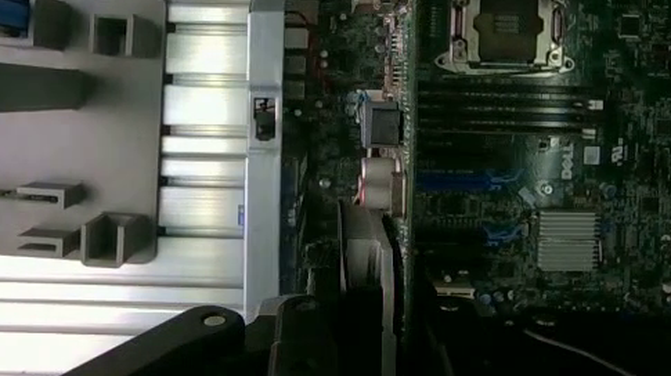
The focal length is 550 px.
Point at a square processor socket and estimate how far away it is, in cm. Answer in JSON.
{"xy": [508, 13], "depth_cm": 39.5}
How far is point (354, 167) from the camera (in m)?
0.402
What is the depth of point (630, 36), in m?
0.398
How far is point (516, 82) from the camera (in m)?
0.398
